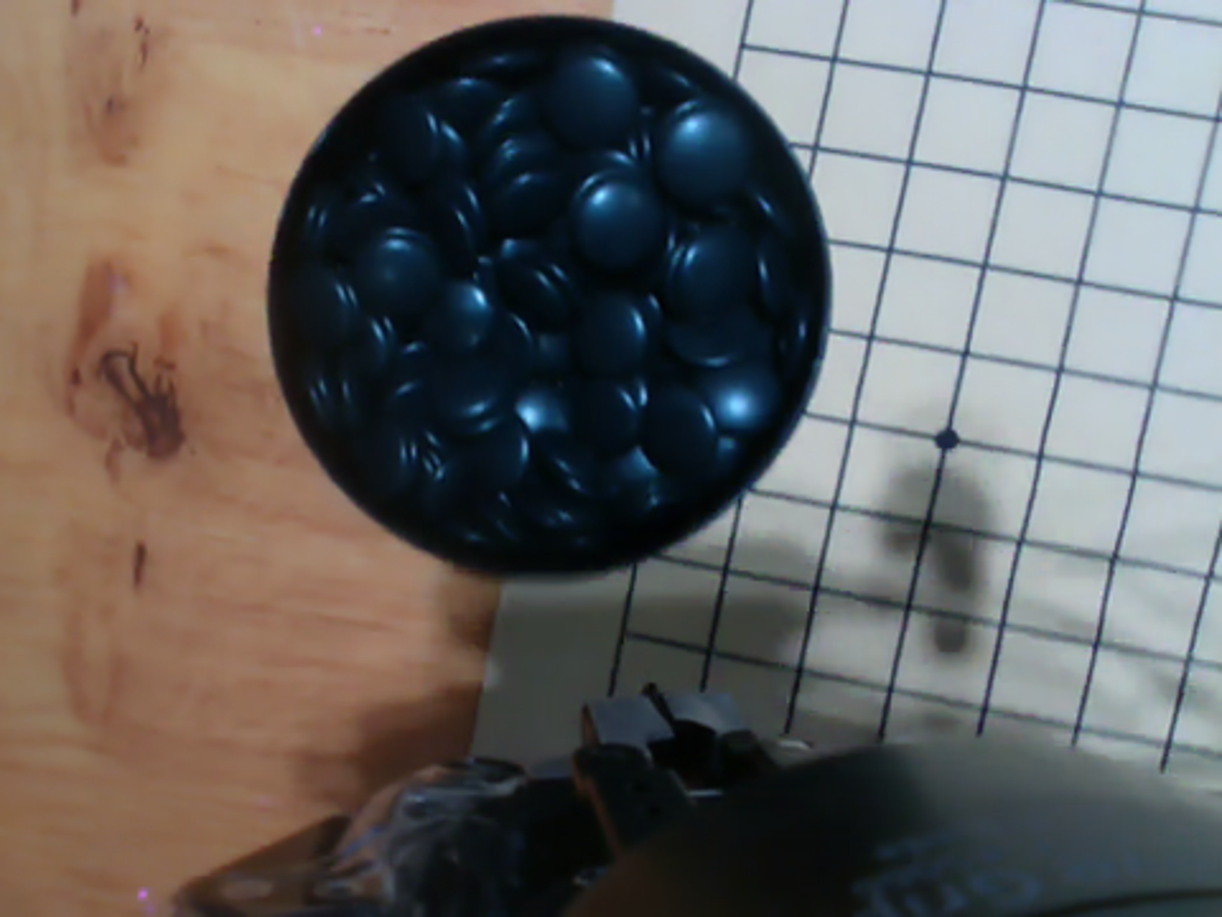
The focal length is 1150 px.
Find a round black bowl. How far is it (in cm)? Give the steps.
Location: (548, 276)
Opposite edges: (271, 295), (826, 295)
Apparent span = 826 - 271 = 555 px
Actual span ≈ 12.7 cm
Distance = focal length × actual span / apparent span = 1150 × 12.7 / 555 = 26.3 cm
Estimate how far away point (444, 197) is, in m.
0.274
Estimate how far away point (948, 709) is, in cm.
30.4
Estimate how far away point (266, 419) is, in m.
0.323
